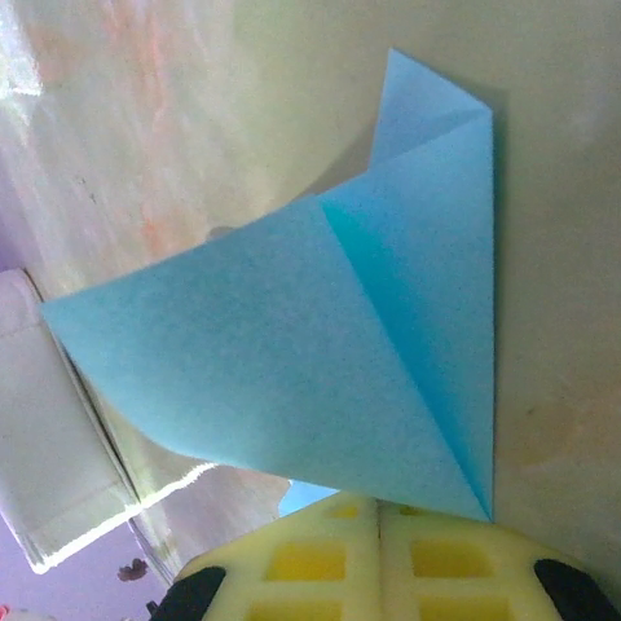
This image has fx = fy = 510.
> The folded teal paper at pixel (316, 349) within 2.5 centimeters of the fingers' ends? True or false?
false
